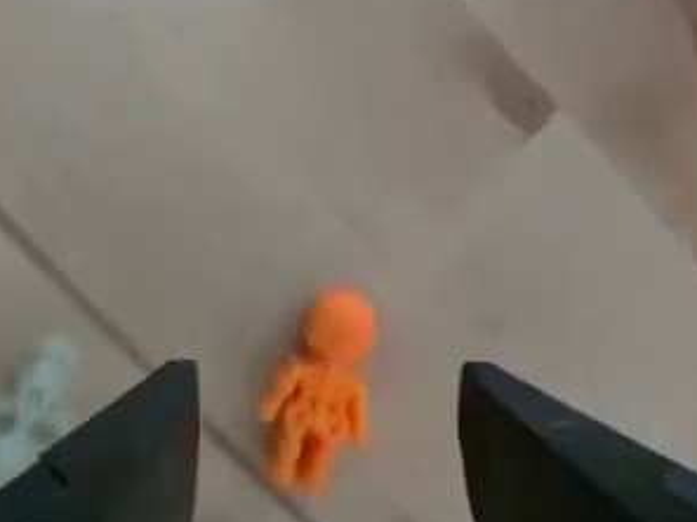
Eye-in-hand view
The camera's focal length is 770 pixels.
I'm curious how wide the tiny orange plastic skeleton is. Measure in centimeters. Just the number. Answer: 1.8
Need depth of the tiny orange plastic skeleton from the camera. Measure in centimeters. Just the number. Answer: 13.0
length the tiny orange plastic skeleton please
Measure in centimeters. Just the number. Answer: 3.6
